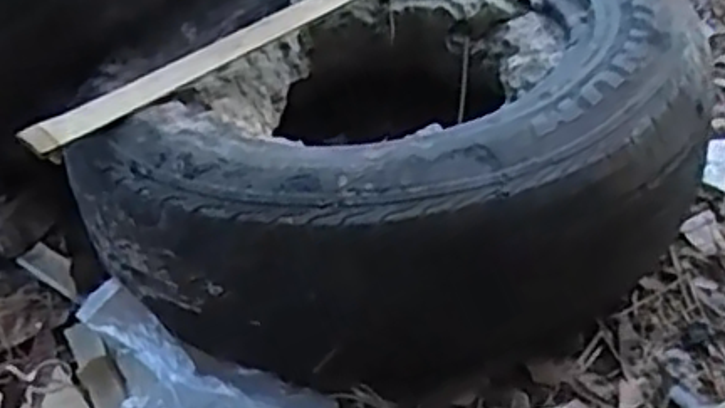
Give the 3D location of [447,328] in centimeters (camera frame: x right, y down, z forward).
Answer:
(6.5, 9.5, 71.4)

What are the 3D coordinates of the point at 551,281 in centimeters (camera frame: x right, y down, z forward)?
(14.4, 5.9, 70.9)

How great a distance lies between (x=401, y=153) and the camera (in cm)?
68.3

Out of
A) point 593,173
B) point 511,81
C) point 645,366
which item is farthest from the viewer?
point 511,81

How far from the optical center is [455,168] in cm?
66.5

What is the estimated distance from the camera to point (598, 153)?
2.237 feet

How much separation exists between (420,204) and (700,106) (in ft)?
0.894

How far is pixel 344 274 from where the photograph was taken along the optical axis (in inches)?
26.66

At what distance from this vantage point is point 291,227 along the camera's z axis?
2.150 ft

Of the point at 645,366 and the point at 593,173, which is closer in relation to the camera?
the point at 593,173

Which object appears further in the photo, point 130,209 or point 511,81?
point 511,81

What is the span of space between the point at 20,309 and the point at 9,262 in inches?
3.35

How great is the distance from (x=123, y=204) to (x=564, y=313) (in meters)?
0.360

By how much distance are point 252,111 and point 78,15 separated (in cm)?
17.1

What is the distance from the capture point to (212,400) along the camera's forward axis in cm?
65.8

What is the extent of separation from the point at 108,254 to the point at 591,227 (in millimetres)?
384

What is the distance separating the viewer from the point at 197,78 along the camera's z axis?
823 millimetres

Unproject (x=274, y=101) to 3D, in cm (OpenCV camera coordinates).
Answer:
(-8.6, -10.0, 92.6)

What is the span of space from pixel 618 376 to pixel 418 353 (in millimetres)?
167

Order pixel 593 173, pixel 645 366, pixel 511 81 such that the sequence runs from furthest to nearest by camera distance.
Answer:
pixel 511 81, pixel 645 366, pixel 593 173

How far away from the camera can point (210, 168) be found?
694 millimetres

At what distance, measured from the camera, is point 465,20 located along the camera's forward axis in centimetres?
96.2
